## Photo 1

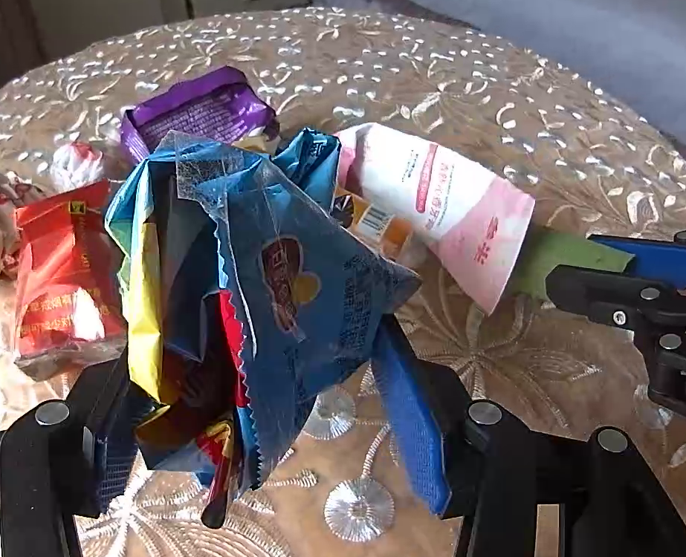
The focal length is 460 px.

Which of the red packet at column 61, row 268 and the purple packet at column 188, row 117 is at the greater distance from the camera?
the purple packet

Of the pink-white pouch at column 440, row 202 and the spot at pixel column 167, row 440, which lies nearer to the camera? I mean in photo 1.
I'd say the spot at pixel column 167, row 440.

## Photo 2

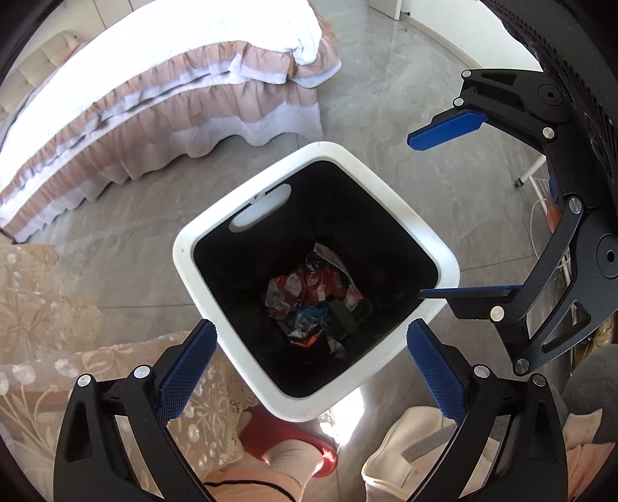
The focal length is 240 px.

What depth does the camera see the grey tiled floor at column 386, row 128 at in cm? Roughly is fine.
It's 62 centimeters away.

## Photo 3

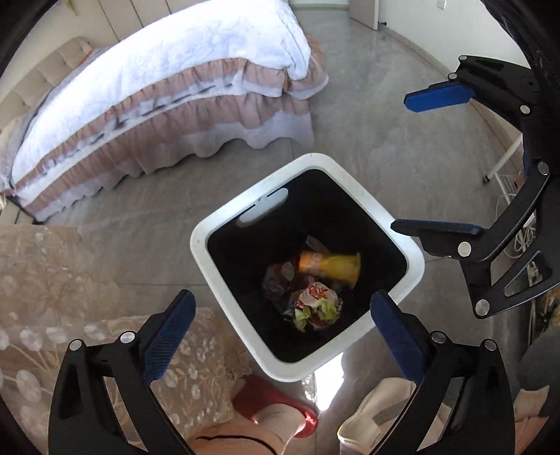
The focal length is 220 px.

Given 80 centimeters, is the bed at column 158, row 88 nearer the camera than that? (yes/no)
yes

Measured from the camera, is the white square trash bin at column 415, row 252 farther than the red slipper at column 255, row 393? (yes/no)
no

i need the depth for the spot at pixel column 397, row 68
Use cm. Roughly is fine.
The depth is 85 centimeters.

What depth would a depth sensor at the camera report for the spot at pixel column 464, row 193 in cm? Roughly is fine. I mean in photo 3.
Maybe 51 centimeters.

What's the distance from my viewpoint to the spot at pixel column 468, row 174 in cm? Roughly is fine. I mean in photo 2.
The camera is 56 centimeters from the spot at pixel column 468, row 174.

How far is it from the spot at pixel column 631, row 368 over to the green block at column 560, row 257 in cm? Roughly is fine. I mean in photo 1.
roughly 7 centimeters

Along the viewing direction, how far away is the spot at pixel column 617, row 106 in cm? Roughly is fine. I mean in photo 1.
Its depth is about 36 centimeters.

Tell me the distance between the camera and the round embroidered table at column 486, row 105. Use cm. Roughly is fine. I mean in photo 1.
That's 35 centimeters.

